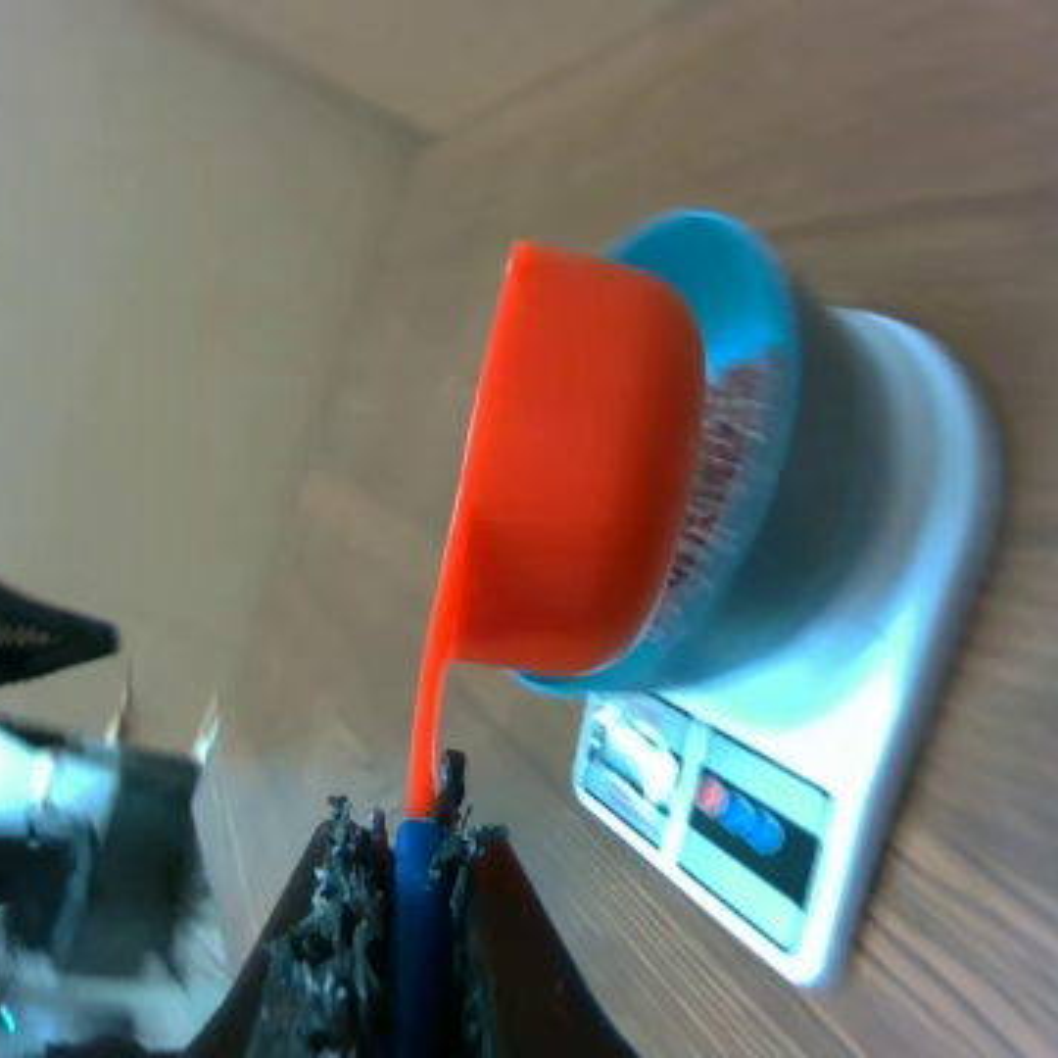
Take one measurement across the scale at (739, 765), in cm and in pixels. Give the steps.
Physical size ≈ 21.4 cm
Opposite edges: (691, 895), (898, 320)
Size in pixels = √((898 - 691)² + (895 - 320)²) = 611 px
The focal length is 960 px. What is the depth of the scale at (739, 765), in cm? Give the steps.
Distance = focal length × physical size / size in pixels = 960 × 21.4 / 611 = 33.6 cm
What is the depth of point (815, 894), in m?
0.295
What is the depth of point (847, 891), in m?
0.290
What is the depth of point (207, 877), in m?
0.974
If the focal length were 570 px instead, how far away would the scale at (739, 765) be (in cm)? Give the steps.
Distance = focal length × physical size / size in pixels = 570 × 21.4 / 611 = 20.0 cm
